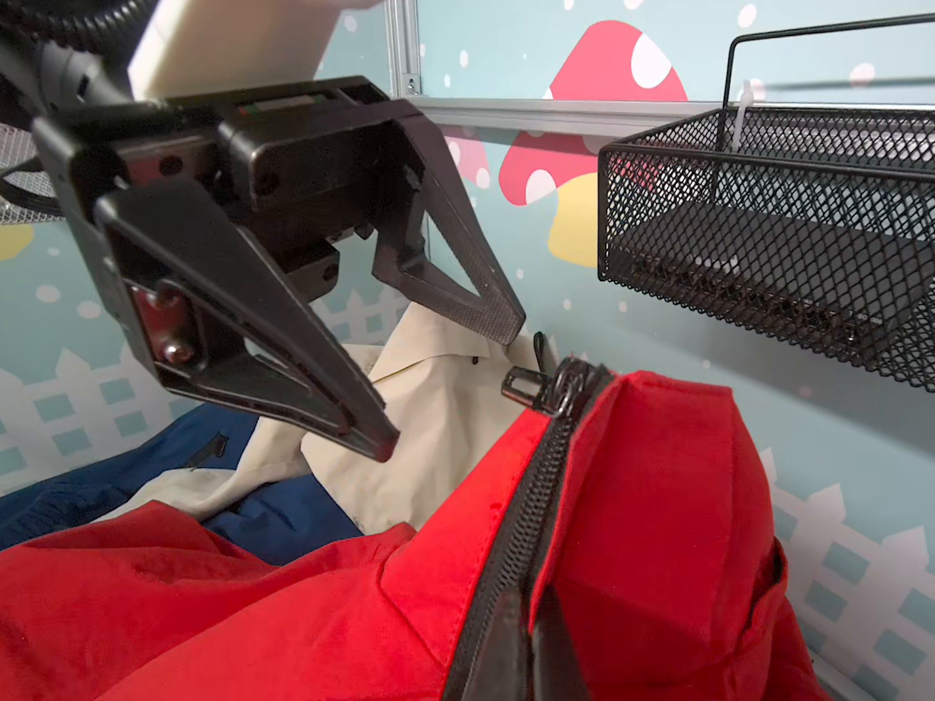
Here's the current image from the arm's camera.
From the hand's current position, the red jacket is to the left.
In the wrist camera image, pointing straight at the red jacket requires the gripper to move down.
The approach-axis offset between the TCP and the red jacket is 8.1 centimetres.
